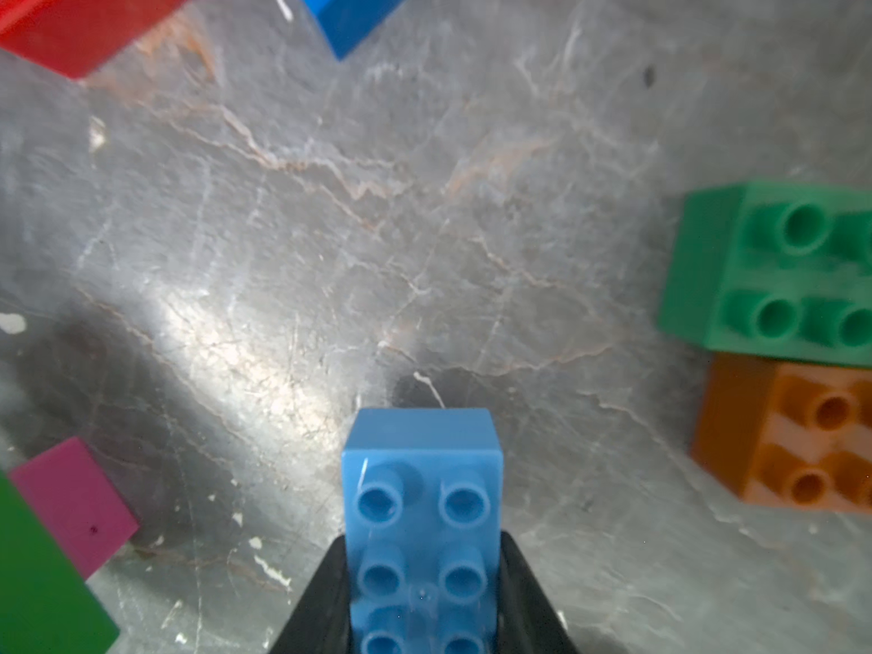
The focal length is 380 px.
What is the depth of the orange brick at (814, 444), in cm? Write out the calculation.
Real size ~ 3.0 cm
Endpoints: (807, 509), (824, 366)
Size in the image = sqrt((824 - 807)**2 + (509 - 366)**2) = 144 px
Distance from the camera = focal length * real size / size in the image = 380 * 3.0 / 144 = 7.9 cm
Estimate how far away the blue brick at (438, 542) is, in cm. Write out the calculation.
Real size ~ 3.2 cm
Endpoints: (346, 542), (499, 542)
Size in the image = 499 - 346 = 153 px
Distance from the camera = focal length * real size / size in the image = 380 * 3.2 / 153 = 7.9 cm
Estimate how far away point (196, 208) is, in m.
0.094
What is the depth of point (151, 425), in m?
0.107
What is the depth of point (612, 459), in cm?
10.6
